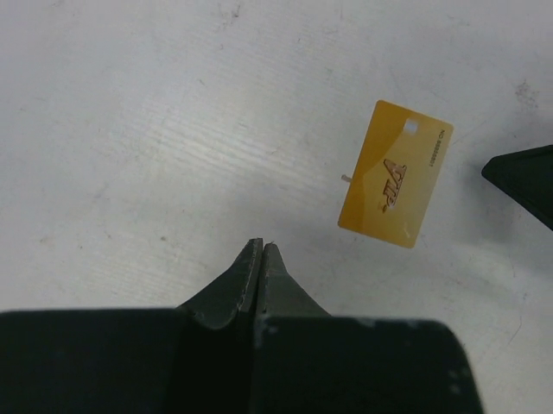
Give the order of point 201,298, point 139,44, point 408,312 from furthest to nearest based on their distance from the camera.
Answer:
point 408,312
point 139,44
point 201,298

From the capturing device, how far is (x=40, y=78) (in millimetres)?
203

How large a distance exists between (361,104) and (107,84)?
0.158 metres

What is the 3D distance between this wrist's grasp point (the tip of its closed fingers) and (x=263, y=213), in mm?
69

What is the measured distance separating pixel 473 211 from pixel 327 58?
0.455ft

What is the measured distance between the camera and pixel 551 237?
0.228 meters

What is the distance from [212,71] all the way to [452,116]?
6.12 inches

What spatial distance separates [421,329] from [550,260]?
264 mm

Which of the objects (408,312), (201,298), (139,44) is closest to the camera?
(201,298)

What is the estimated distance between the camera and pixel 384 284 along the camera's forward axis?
22.4 centimetres

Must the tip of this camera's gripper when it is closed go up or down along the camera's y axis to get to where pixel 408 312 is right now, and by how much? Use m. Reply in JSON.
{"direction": "down", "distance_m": 0.051}

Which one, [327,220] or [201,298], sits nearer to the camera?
[201,298]

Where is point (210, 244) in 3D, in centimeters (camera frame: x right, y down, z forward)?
(-4.1, 2.1, 21.6)

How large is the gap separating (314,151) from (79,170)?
0.478ft

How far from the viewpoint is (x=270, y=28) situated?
8.21 inches

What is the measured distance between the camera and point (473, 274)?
8.94 inches

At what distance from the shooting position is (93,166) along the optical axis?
20.8cm

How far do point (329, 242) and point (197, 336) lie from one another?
0.604 ft

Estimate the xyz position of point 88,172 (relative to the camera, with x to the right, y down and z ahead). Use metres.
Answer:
(-0.115, -0.024, 0.208)

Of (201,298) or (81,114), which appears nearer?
(201,298)

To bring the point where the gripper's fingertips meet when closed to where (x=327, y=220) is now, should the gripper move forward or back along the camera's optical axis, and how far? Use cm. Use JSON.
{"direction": "forward", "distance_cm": 7.0}

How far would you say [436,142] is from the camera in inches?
8.63

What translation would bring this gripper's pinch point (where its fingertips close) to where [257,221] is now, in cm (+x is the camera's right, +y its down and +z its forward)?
(-0.6, -1.1, 6.7)

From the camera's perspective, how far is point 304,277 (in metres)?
0.221

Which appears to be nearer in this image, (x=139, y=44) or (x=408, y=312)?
(x=139, y=44)

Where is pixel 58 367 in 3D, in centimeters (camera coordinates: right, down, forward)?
(-2.0, 1.4, 3.0)

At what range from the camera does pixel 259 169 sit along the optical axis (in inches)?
8.44
